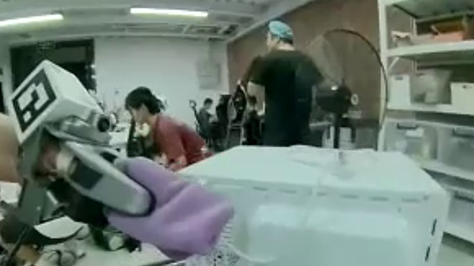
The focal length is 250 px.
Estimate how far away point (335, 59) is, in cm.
136.1
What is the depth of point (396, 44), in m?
1.725
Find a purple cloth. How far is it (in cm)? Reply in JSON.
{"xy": [185, 224], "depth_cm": 19.2}
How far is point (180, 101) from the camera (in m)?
4.936
